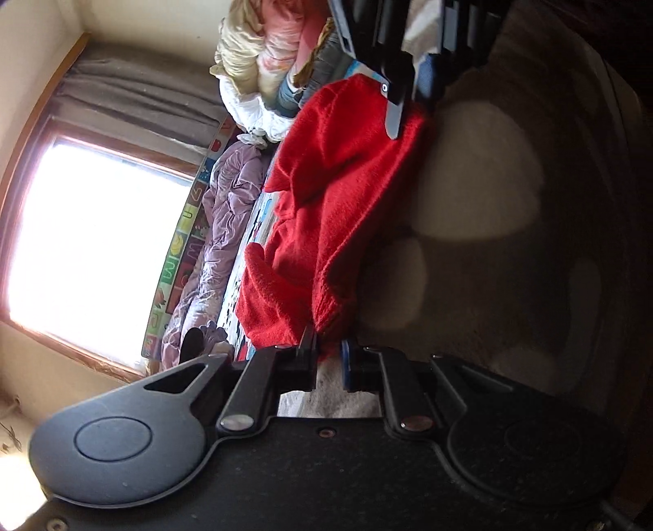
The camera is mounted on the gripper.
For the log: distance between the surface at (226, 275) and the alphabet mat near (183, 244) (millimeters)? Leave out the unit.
518
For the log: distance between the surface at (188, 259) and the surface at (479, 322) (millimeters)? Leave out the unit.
1937
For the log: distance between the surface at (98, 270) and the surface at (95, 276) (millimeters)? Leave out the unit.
48
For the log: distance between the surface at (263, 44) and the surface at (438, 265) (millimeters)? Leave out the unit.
933
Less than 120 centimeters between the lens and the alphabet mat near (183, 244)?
No.
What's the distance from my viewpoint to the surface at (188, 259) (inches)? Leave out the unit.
70.7
